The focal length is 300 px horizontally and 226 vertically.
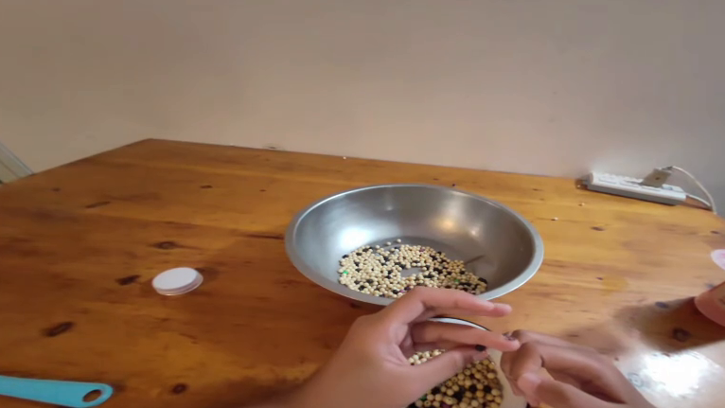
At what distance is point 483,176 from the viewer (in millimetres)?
616

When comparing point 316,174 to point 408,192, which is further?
point 316,174

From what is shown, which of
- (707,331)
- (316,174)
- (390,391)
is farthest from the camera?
(316,174)

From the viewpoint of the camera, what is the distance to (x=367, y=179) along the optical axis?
60.1 centimetres

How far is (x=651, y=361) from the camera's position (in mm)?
201

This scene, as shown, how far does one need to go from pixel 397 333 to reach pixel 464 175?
54.4 centimetres

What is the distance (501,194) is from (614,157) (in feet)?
0.98

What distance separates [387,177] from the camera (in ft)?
2.00

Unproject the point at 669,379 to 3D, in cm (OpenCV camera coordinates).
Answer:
(27.0, 20.0, 18.4)

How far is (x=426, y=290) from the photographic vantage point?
0.15 meters

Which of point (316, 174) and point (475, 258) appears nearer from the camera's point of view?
point (475, 258)

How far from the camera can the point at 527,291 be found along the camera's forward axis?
29.6 centimetres

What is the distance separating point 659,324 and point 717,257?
239 millimetres

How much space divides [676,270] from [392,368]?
0.45 m

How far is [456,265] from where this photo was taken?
33.9 centimetres

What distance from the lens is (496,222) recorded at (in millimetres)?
309

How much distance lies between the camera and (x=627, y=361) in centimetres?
20.3

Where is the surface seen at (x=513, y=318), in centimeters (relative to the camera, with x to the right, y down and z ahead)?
(15.4, 15.2, 26.0)

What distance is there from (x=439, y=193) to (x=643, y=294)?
0.959 feet

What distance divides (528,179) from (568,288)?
37.6cm

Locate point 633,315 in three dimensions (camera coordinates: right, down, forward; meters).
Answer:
(0.291, 0.154, 0.252)

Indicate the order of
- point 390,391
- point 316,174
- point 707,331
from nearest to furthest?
point 390,391, point 707,331, point 316,174
